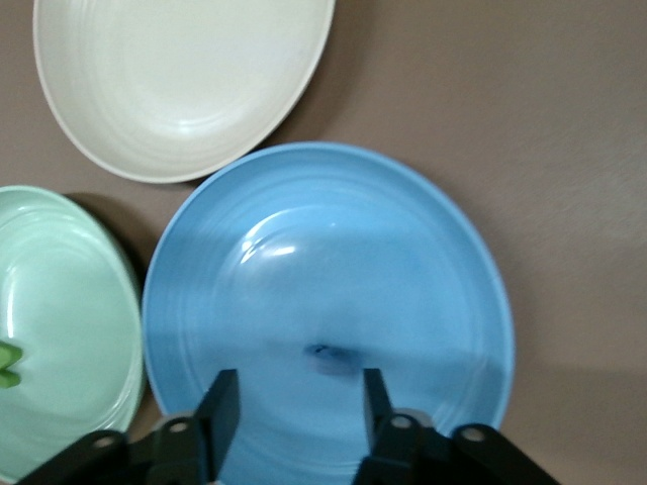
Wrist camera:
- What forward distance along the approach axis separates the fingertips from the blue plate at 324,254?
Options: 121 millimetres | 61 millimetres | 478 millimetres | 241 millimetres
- 61 millimetres
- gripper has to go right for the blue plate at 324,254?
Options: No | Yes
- Yes
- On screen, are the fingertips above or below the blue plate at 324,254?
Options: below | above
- below
